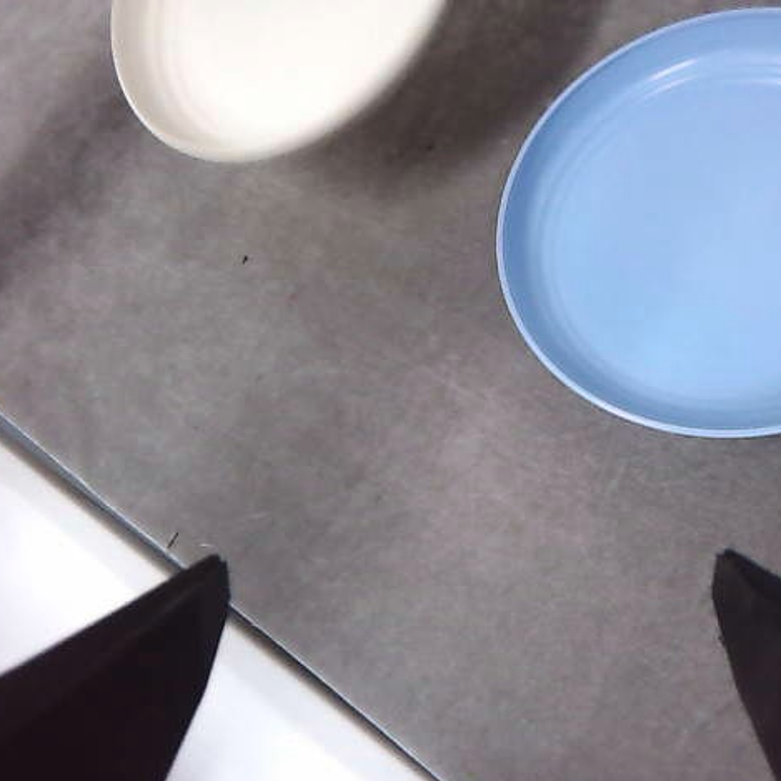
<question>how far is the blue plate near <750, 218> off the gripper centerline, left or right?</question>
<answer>That's 12.5 centimeters right.</answer>
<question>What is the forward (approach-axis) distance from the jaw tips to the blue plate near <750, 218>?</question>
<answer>About 24.0 centimeters.</answer>
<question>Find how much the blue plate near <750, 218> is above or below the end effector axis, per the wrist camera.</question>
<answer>Approximately 2.4 centimeters up.</answer>
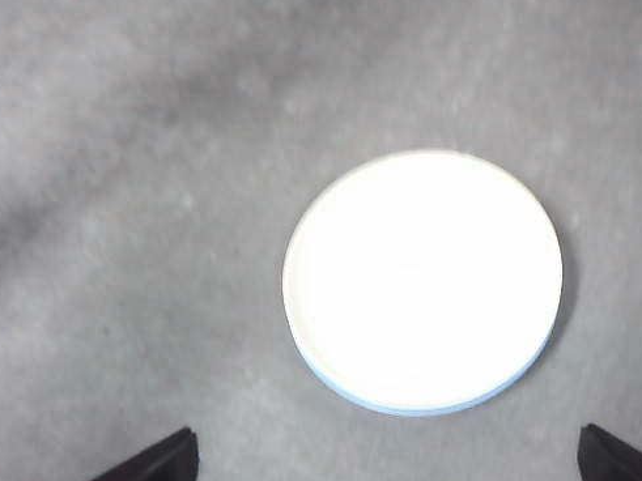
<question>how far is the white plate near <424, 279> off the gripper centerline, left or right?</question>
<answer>That's 2.8 centimeters right.</answer>
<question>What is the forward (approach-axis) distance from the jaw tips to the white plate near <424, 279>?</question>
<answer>About 33.4 centimeters.</answer>
